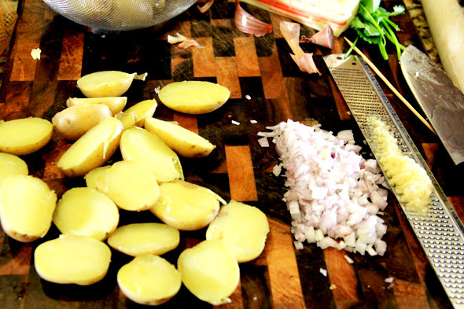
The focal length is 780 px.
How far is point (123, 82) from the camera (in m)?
0.662
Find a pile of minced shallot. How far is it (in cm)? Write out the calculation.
Location: (330, 189)
Edge pixels: (286, 123), (373, 255)
Span in pixels = √((373 - 286)² + (255 - 123)²) = 158 px
Actual span ≈ 12.5 cm
Depth = focal length × actual span / span in pixels = 780 × 12.5 / 158 = 61.7 cm
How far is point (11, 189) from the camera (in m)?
0.565
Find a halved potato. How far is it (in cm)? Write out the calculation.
Location: (72, 259)
Edge pixels: (34, 260), (110, 259)
Span in pixels = √((110 - 34)² + (260 - 259)²) = 76 px
Actual span ≈ 5.4 cm
Depth = focal length × actual span / span in pixels = 780 × 5.4 / 76 = 55.4 cm
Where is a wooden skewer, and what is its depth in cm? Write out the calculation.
Location: (391, 86)
Edge pixels: (345, 38), (436, 134)
Span in pixels = √((436 - 345)² + (134 - 38)²) = 132 px
Actual span ≈ 12.4 cm
Depth = focal length × actual span / span in pixels = 780 × 12.4 / 132 = 73.3 cm
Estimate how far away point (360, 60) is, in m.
0.736
